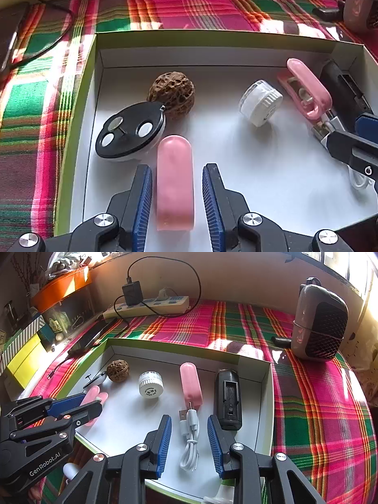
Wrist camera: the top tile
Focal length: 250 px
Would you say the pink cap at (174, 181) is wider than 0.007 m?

yep

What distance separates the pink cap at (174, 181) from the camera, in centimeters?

The pink cap at (174, 181) sits about 12 cm away.

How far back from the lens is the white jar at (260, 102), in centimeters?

Around 15 cm.

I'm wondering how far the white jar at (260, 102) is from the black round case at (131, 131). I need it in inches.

My estimate is 3 in.

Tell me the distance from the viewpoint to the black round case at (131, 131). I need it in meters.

Maybe 0.14 m.

